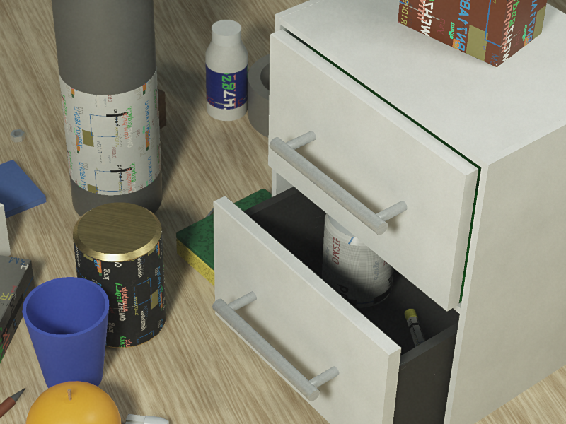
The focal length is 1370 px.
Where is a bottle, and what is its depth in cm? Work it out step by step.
Location: (226, 72)
Endpoints: (226, 20), (226, 120)
Apparent span = 120 − 20 = 100 px
Physical span ≈ 10.8 cm
Distance from the camera = focal length × physical span / apparent span = 1370 × 10.8 / 100 = 148.0 cm
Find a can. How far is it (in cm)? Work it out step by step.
Location: (124, 268)
Endpoints: (115, 202), (125, 347)
Apparent span = √((125 − 115)² + (347 − 202)²) = 145 px
Physical span ≈ 12.6 cm
Distance from the camera = focal length × physical span / apparent span = 1370 × 12.6 / 145 = 119.0 cm
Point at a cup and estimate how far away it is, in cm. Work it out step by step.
Location: (68, 316)
Endpoints: (29, 332), (106, 332)
Apparent span = 106 − 29 = 77 px
Physical span ≈ 6.2 cm
Distance from the camera = focal length × physical span / apparent span = 1370 × 6.2 / 77 = 110.3 cm
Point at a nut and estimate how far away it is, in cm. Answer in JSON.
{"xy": [17, 136], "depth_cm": 140.6}
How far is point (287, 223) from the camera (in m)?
1.195
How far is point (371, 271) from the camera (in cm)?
118.7
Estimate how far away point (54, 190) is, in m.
1.352
